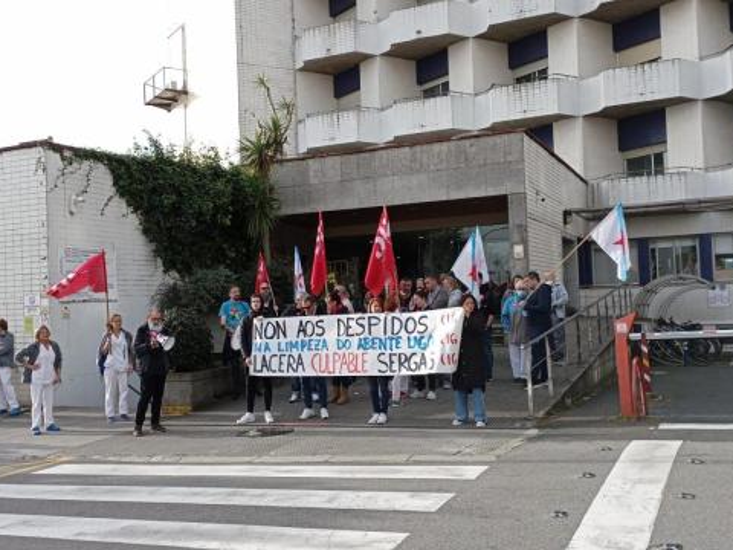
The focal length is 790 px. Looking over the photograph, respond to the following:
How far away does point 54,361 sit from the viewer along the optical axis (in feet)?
41.6

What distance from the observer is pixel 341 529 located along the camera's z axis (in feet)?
20.2

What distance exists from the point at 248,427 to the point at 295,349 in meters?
1.37

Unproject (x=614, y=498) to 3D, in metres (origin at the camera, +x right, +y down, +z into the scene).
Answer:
(2.05, 1.86, 6.68)

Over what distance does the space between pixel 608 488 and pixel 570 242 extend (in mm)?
17317

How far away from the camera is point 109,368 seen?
13073mm

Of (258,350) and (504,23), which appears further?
(504,23)

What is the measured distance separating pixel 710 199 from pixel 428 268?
398 inches

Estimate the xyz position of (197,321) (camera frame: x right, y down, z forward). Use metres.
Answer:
(-3.12, 0.86, 14.51)

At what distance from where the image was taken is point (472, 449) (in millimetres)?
9297

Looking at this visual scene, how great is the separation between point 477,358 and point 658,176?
1883 cm

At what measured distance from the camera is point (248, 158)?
63.3 feet

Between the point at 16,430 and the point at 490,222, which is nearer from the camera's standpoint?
the point at 16,430

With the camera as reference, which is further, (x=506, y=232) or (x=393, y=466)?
(x=506, y=232)

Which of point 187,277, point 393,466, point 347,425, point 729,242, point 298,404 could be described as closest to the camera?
point 393,466

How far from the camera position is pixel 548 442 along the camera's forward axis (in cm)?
954

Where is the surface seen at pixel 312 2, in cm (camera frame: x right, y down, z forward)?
(-224, -1124, 3262)

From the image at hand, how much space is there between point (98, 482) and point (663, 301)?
2104cm

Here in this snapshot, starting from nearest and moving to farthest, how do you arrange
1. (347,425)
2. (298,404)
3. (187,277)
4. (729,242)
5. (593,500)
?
1. (593,500)
2. (347,425)
3. (298,404)
4. (187,277)
5. (729,242)

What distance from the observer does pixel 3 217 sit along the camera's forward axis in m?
15.3

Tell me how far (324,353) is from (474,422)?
8.06 ft

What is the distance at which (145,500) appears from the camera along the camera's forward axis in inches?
300

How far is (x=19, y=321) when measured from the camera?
15052 mm
